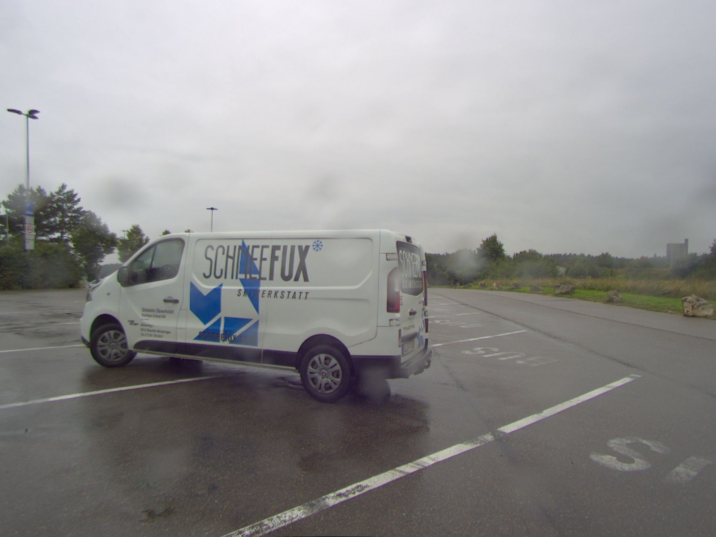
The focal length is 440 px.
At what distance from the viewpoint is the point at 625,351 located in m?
8.79

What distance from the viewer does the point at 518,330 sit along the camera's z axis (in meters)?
11.4

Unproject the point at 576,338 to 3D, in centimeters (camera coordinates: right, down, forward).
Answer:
(492, 151, 1025)

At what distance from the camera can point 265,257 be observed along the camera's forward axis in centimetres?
537

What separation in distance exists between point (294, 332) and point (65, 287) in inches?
1182

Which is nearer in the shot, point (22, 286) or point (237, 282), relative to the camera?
point (237, 282)

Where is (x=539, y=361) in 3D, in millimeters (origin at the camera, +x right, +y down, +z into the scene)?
(3071, 1522, 7670)

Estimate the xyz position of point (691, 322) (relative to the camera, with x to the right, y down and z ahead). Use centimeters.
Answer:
(943, 148, 1307)

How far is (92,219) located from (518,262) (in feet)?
208

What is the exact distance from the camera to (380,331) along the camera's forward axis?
15.6 ft

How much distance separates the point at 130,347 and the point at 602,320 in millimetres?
12824

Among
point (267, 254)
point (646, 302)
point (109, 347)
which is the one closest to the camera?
point (267, 254)

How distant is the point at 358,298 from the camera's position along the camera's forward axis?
4.90 meters

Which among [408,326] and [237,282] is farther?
[237,282]

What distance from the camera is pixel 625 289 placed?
79.3ft

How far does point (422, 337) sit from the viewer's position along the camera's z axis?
15.5 feet

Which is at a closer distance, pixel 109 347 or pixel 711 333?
pixel 109 347

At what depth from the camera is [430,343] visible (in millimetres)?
5495

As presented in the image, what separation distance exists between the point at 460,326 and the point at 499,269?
206ft

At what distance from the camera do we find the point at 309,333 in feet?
16.6

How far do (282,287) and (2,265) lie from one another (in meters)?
26.8

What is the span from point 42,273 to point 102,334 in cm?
2717

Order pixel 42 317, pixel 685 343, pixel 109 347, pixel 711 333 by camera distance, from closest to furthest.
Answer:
pixel 109 347 < pixel 685 343 < pixel 711 333 < pixel 42 317
